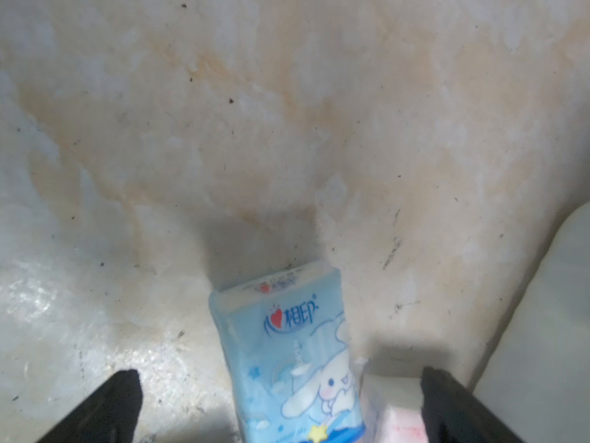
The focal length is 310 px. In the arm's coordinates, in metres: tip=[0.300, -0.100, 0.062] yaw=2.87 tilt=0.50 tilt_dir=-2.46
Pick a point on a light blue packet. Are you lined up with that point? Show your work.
Light blue packet: pixel (285, 339)
Going straight down, the gripper lands at: (274, 358)
Offset right in the picture: about 0.005 m
Offset up in the picture: about 0.005 m
Picture right, in the arm's axes = (cos(yaw), sin(yaw)) = (cos(2.87), sin(2.87)) = (-0.963, 0.268)
Picture up, in the arm's axes = (-sin(yaw), cos(yaw)) = (-0.268, -0.963)
Move = offset right * picture right + offset up * picture up = 0.005 * (-0.963, 0.268) + 0.005 * (-0.268, -0.963) = (-0.006, -0.003) m
Target = tip + move = (0.300, -0.100) + (-0.006, -0.003) = (0.294, -0.103) m
Distance to move = sqrt((-0.006)^2 + (-0.003)^2) = 0.007 m
Lined up (within 0.02 m)? 0.007 < 0.02, so yes
